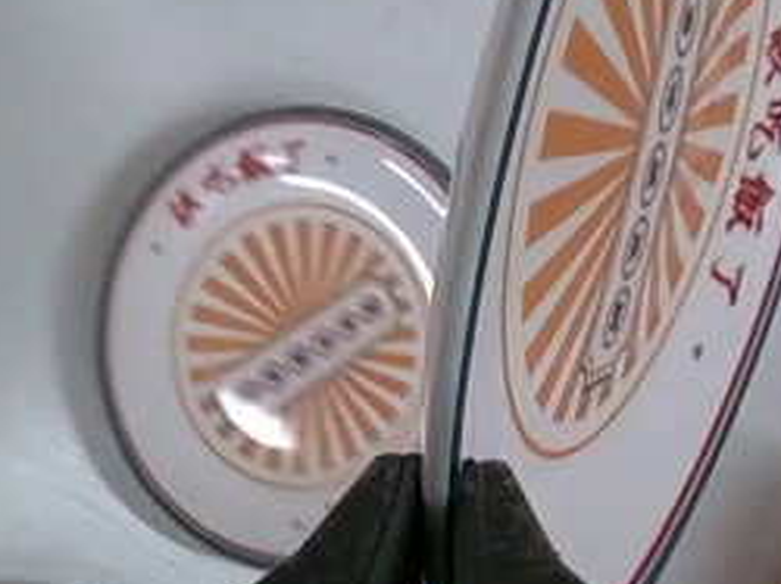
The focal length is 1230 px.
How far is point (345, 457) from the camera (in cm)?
48.7
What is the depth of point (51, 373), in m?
0.426
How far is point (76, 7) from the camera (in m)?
0.431
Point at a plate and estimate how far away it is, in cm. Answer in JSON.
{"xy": [270, 285], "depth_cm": 47.0}
